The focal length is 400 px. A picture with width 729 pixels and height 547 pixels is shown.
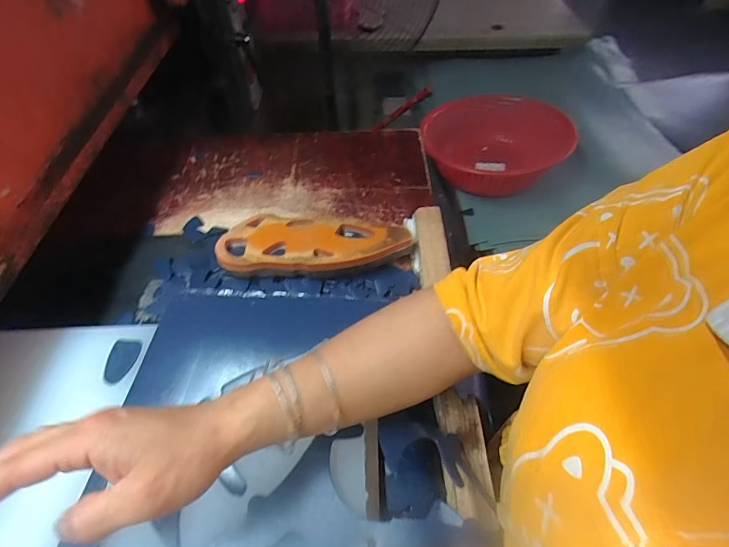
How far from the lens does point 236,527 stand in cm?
29.9

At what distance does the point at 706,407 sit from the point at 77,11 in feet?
2.350

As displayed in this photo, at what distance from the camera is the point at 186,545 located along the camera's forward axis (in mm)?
291

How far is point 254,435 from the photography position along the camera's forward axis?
238 millimetres

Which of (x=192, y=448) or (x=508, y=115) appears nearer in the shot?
(x=192, y=448)

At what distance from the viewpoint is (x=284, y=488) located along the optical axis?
1.019ft

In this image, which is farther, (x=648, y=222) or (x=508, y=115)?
(x=508, y=115)

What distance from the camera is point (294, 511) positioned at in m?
0.302

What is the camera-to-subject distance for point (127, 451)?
20.4 centimetres

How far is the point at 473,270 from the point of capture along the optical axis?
0.310 m

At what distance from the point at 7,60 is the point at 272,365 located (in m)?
0.408

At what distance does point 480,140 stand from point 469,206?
0.245 metres

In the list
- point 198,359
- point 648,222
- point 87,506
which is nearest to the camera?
point 87,506

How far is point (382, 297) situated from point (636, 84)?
1676mm

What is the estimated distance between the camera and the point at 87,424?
20.6cm

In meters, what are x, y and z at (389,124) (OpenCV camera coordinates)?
(0.092, -0.552, 1.482)

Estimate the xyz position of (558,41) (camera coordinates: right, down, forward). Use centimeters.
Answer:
(91.1, -109.0, 188.0)

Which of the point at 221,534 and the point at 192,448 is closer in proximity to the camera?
the point at 192,448

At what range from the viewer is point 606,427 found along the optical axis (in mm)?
195

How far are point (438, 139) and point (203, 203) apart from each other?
0.664m

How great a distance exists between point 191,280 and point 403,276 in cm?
26.3

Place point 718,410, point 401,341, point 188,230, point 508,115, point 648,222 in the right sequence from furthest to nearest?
point 508,115, point 188,230, point 401,341, point 648,222, point 718,410

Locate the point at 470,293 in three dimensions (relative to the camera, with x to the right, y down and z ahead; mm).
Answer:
(78, 15, 297)
